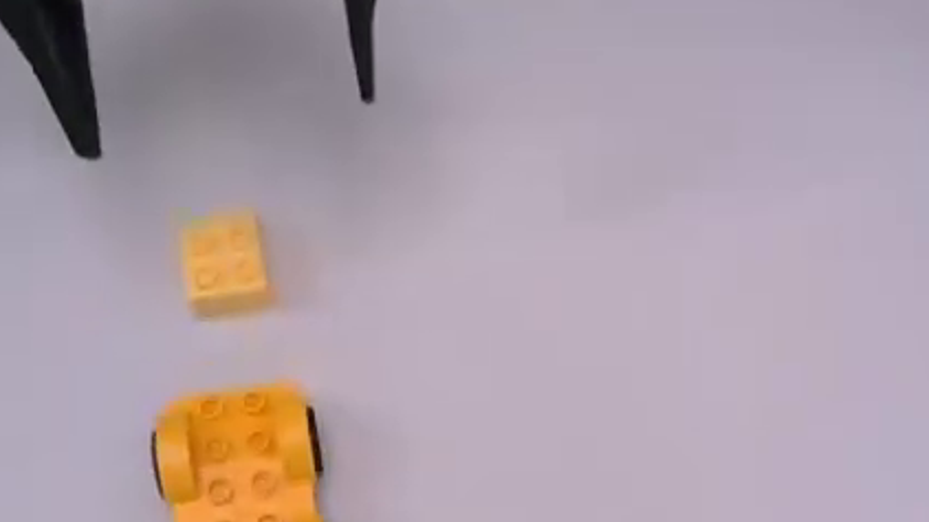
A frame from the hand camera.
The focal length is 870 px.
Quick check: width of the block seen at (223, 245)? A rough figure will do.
33 mm.
